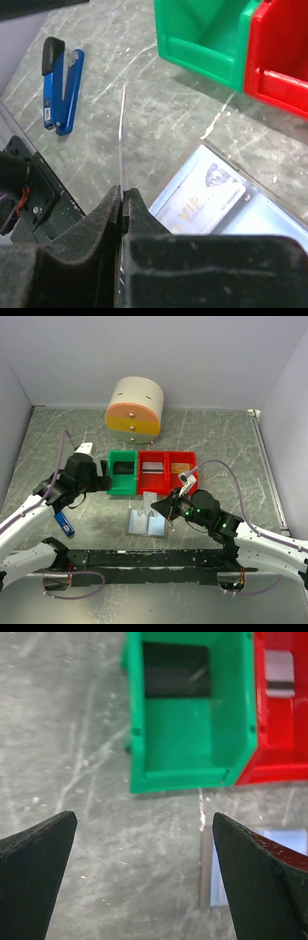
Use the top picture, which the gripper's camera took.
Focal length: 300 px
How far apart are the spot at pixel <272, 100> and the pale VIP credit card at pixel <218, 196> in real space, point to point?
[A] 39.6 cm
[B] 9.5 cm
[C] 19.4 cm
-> [B]
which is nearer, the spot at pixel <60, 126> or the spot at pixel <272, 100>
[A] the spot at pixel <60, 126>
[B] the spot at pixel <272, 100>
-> [B]
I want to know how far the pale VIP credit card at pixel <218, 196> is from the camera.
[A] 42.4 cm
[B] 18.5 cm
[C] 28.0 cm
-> [C]
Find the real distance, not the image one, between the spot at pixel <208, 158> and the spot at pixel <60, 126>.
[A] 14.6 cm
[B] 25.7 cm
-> [B]
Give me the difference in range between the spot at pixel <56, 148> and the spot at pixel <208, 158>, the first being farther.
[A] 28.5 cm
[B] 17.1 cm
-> [B]
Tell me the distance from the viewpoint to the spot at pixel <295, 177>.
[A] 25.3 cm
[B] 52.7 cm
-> [A]
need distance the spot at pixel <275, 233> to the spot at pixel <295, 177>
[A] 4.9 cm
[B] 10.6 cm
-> [A]
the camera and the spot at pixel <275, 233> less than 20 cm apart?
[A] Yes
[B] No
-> [B]
